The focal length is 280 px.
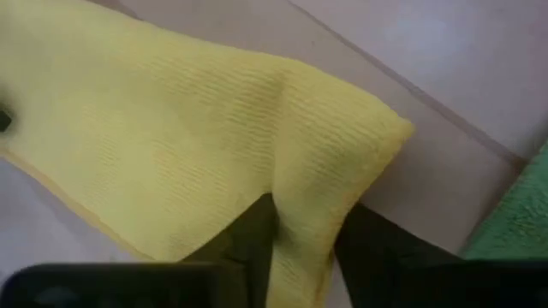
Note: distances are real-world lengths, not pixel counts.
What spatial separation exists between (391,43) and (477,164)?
0.044m

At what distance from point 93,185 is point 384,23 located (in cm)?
14.3

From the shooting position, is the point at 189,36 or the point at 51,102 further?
the point at 51,102

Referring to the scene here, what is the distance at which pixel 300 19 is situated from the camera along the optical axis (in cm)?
9.3

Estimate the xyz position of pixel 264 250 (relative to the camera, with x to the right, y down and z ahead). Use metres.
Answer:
(-0.003, 0.025, 0.072)

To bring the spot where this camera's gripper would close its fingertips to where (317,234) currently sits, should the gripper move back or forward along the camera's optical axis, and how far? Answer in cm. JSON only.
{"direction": "back", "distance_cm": 2.5}

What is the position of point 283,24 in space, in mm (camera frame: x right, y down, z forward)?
(3, -45, 95)

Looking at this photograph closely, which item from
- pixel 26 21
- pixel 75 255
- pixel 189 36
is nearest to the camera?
pixel 189 36

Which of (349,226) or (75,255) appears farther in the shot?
(75,255)

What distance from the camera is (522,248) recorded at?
7.8 cm

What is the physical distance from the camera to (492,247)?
0.266 feet

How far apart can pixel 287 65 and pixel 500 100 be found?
6.2 centimetres

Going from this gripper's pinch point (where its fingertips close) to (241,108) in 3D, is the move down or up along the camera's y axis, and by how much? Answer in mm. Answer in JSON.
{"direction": "up", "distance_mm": 35}

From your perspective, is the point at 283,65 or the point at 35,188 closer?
the point at 283,65

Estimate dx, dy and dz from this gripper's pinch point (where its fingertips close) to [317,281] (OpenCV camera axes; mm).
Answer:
(4, 24, -15)

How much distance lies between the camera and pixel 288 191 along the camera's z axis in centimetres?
8.8

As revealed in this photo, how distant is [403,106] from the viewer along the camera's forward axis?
8.6 cm

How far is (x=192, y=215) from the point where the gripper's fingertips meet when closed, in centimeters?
4.6

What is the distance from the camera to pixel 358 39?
8.8 cm

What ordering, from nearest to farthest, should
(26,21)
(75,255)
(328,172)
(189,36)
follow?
(328,172)
(189,36)
(26,21)
(75,255)

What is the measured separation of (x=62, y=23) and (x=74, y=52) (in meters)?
0.013

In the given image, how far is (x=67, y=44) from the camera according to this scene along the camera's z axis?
0.124m

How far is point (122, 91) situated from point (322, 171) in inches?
3.66

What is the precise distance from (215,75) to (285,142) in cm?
3.4

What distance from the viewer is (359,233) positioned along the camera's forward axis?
7.6cm

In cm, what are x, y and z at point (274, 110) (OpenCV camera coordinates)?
(0.0, -1.5, 9.1)

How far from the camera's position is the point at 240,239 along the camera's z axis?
2.64 inches
